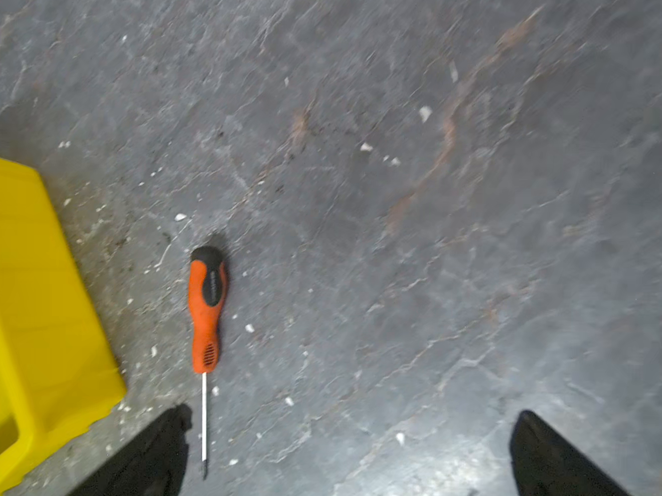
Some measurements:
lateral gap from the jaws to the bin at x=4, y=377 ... 0.208 m left
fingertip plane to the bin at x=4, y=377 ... 0.084 m
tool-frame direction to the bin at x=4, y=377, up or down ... down
